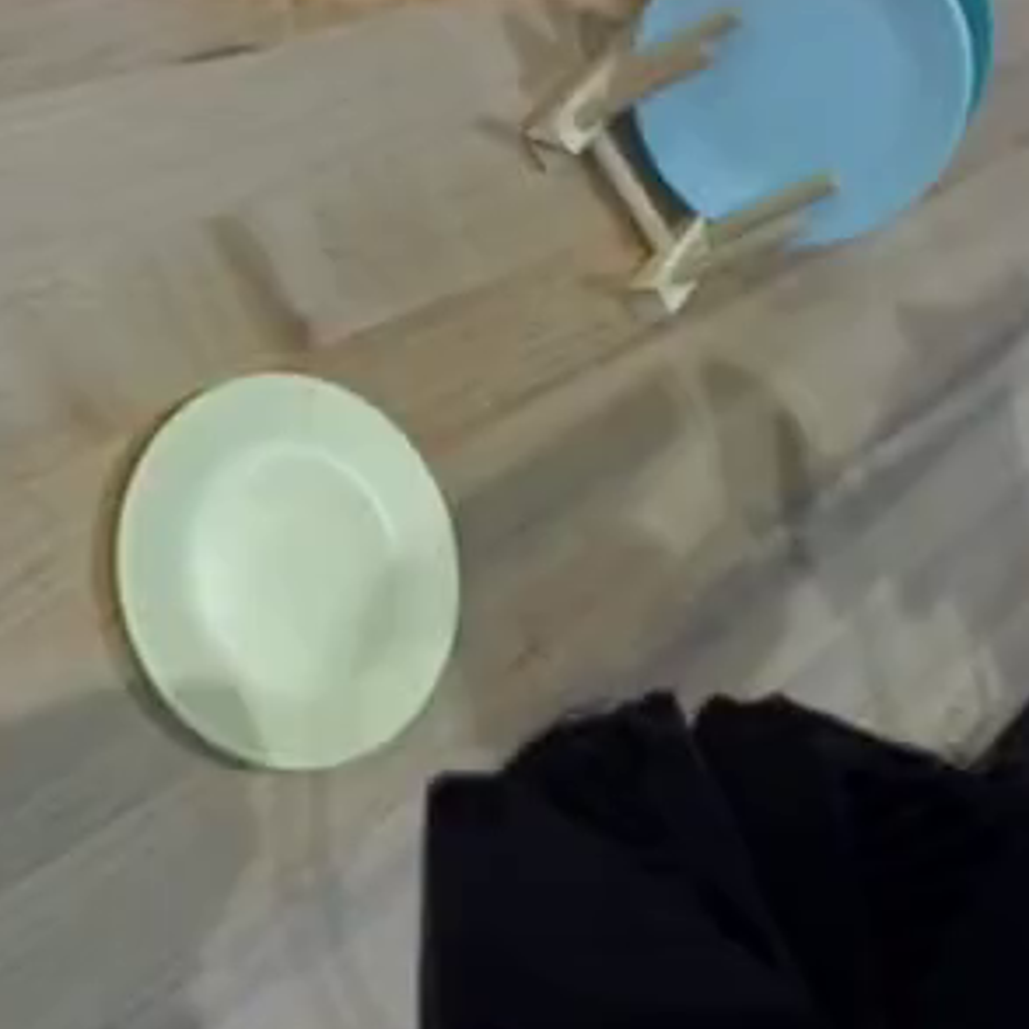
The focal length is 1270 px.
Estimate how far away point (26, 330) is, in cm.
33.5
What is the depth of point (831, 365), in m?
0.55
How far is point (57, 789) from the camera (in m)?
0.33
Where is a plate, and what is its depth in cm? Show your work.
Location: (285, 523)
Edges: (287, 376), (287, 768)
Span in pixels = 768 - 376 = 392 px
Actual span ≈ 11.5 cm
Distance from the camera = focal length * actual span / span in pixels = 1270 * 11.5 / 392 = 37.3 cm
